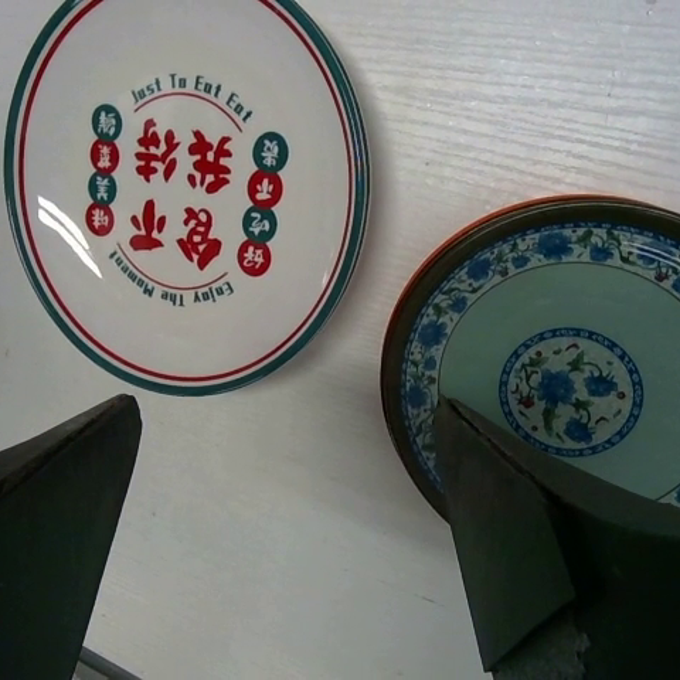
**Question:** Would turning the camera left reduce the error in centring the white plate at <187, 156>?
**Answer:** yes

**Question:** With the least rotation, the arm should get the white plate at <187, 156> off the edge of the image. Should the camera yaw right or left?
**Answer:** right

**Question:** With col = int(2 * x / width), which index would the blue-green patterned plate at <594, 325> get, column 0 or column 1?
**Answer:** column 1

